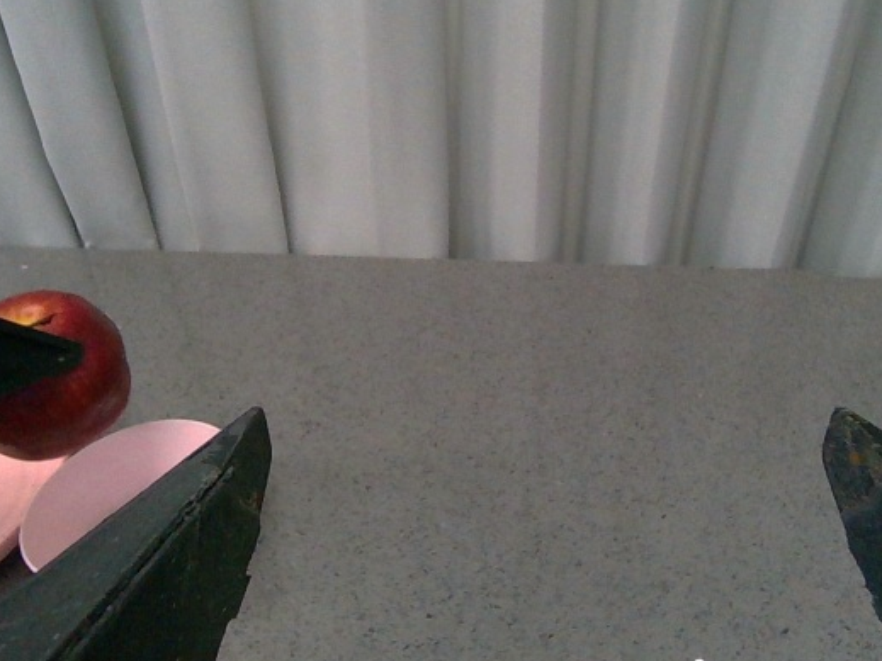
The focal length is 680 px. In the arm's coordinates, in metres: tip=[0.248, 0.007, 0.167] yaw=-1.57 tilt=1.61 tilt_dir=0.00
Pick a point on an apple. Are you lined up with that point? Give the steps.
Apple: at (51, 376)
Where the gripper would land if lowered straight down: below the picture
Error right in the picture ≈ -0.185 m
Error up in the picture ≈ 0.145 m
Picture right, in the arm's axes = (cos(yaw), sin(yaw)) = (cos(-1.57), sin(-1.57)) = (0.001, -1.000)
Picture up, in the arm's axes = (-sin(yaw), cos(yaw)) = (1.000, 0.001)
Move = error right × picture right + error up × picture up = -0.185 × (0.001, -1.000) + 0.145 × (1.000, 0.001) = (0.145, 0.185) m
New position = tip + move = (0.248, 0.007) + (0.145, 0.185) = (0.393, 0.192) m
Distance to move = √(0.145² + 0.185²) = 0.235 m
Lined up (within 0.02 m)? 0.235 ≥ 0.02, so no
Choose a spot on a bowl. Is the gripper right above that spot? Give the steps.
Bowl: at (106, 488)
Where the gripper would land if lowered straight down: below the picture
Error right in the picture ≈ -0.245 m
Error up in the picture ≈ 0.229 m
Picture right, in the arm's axes = (cos(yaw), sin(yaw)) = (cos(-1.57), sin(-1.57)) = (0.001, -1.000)
Picture up, in the arm's axes = (-sin(yaw), cos(yaw)) = (1.000, 0.001)
Move = error right × picture right + error up × picture up = -0.245 × (0.001, -1.000) + 0.229 × (1.000, 0.001) = (0.229, 0.245) m
New position = tip + move = (0.248, 0.007) + (0.229, 0.245) = (0.477, 0.252) m
Distance to move = √(0.229² + 0.245²) = 0.335 m
Lined up (within 0.02 m)? 0.335 ≥ 0.02, so no
